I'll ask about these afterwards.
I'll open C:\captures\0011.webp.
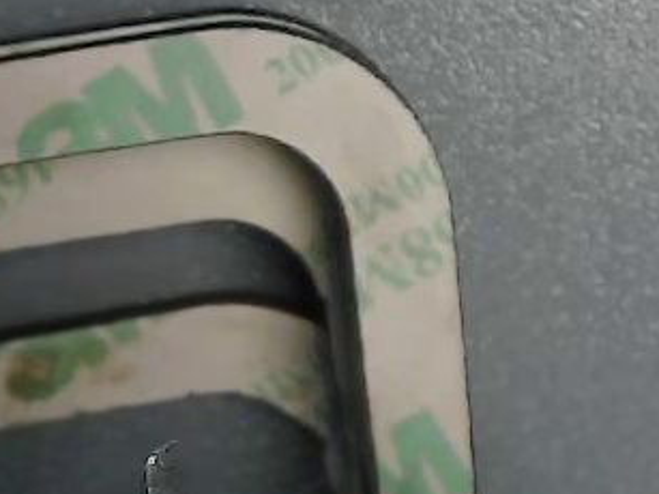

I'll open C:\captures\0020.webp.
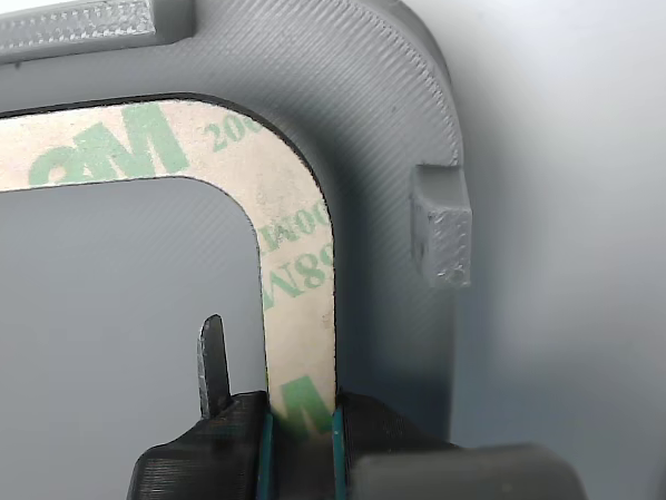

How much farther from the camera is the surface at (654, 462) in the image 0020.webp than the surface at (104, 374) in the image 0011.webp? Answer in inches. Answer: 1.2 inches.
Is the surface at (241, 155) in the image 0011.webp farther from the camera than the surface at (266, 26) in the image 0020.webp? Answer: Yes.
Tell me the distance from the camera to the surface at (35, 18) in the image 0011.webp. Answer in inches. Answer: 6.6 inches.
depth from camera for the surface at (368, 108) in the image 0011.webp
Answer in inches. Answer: 5.8 inches.
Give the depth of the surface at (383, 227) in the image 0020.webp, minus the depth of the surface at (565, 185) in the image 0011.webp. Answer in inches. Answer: -1.9 inches.
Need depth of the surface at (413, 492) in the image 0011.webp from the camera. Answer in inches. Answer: 6.3 inches.
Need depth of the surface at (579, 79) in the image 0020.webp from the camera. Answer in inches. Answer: 6.5 inches.
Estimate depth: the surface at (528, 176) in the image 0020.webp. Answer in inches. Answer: 6.9 inches.
